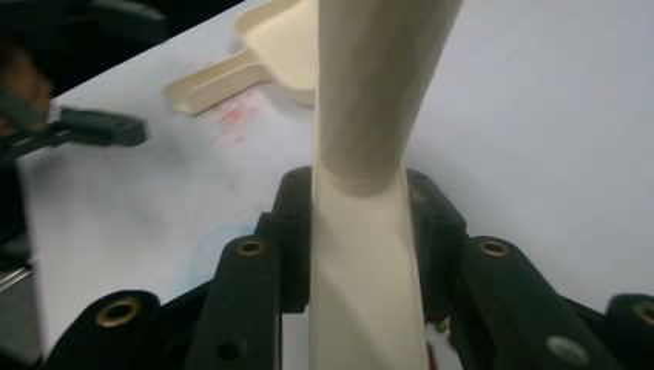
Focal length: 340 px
(1) In the actual world, the point at <309, 264> is how far from the point at <158, 287>? (Unit: millimetres) Leave out the unit.
Solution: 148
(2) What's the depth of the point at <477, 176> in this frame? (Unit: millimetres) Leave out the unit.
Solution: 195
(3) Now determine: the point at <554, 238> or the point at <253, 162>, which is farther from the camera?
Solution: point at <253, 162>
(4) Estimate the distance between the camera and the point at <571, 73>. (Unit: millimetres) Leave out the unit.
Solution: 231
(5) Depth estimate for the point at <522, 284>, please. (Unit: millimetres) Leave out the unit.
Solution: 61
